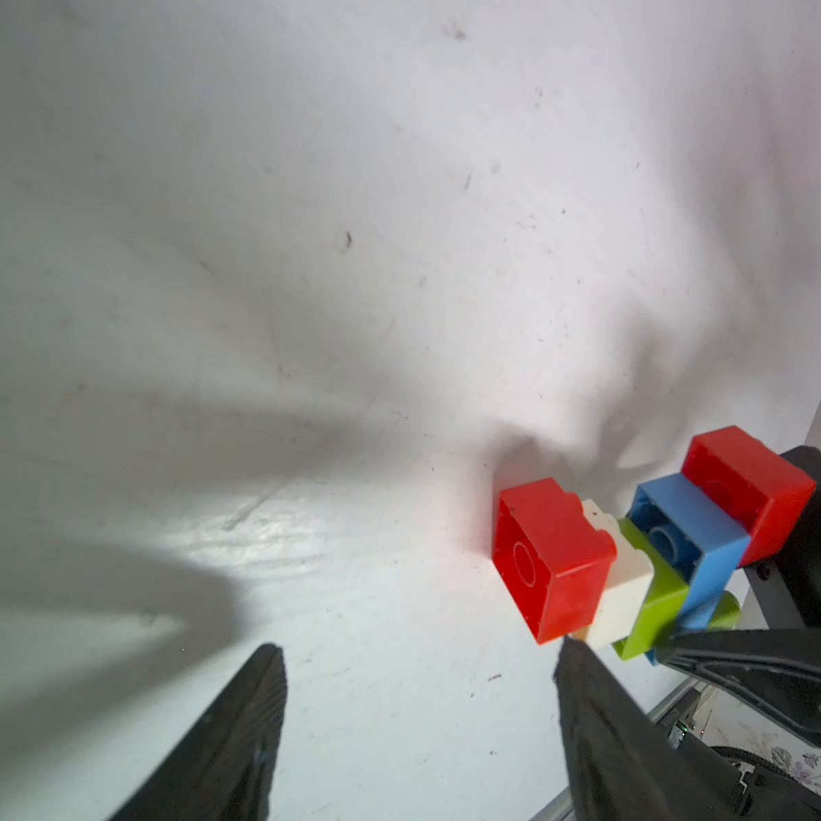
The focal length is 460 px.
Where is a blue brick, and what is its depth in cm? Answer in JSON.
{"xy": [695, 534], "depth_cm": 15.0}
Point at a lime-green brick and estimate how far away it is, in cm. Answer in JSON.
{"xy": [668, 591], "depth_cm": 15.0}
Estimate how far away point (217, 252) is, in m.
0.075
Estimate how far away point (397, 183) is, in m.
0.092
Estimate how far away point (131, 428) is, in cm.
7.4
